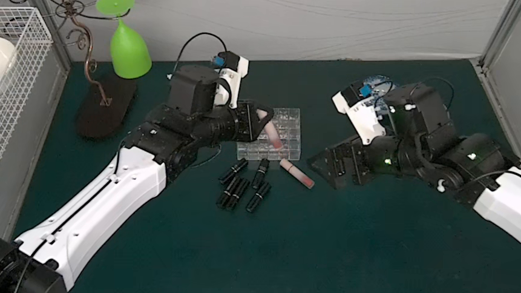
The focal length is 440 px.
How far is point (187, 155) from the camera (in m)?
0.605
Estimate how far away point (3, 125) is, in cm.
66.9
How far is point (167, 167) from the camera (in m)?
0.567
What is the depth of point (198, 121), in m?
0.659
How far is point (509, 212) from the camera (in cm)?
48.6
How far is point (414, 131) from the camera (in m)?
0.575
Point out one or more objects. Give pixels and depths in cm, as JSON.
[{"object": "copper scroll glass stand", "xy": [104, 111], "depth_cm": 111.4}]
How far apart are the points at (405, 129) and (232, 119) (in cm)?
26.5
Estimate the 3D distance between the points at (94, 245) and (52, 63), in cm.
88.1
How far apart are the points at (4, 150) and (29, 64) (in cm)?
15.4
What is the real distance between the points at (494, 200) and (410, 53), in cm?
85.3
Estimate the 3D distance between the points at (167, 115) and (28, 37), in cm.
30.4
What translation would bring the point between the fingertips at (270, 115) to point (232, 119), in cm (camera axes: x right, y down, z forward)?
-6.3, 0.3, -9.6
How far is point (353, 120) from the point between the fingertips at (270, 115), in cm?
17.7
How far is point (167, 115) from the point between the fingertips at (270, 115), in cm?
22.7
